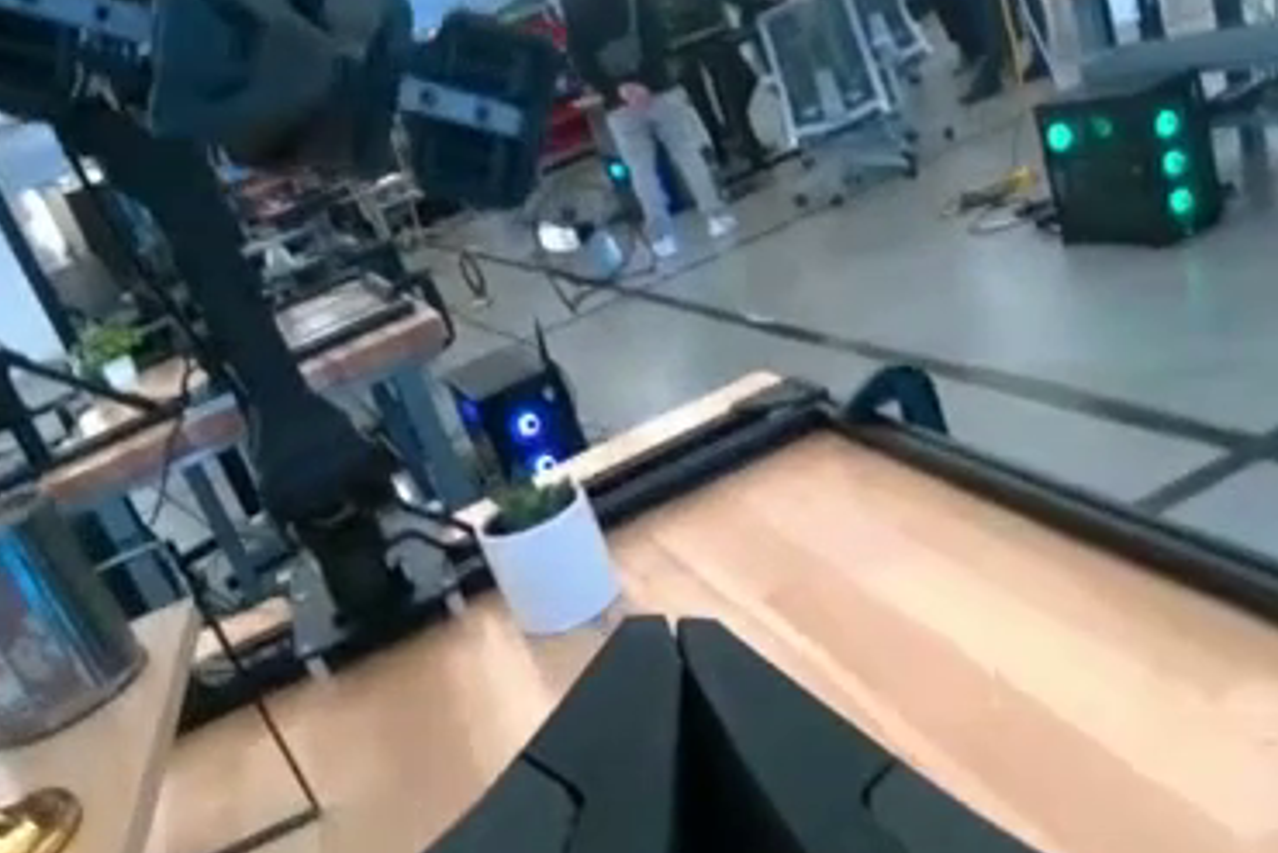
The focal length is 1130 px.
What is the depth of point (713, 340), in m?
4.365
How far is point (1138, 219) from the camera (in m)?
3.544
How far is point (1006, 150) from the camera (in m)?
5.216
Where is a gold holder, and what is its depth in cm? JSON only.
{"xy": [15, 834], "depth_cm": 38.4}
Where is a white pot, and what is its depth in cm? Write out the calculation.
Pixel: (554, 571)
Opposite edges: (501, 592), (607, 543)
Apparent span = sqrt((607 - 501)^2 + (592 - 543)^2) = 117 px
Real span: about 7.6 cm
Distance from the camera = focal length * real span / apparent span = 1130 * 7.6 / 117 = 73.4 cm
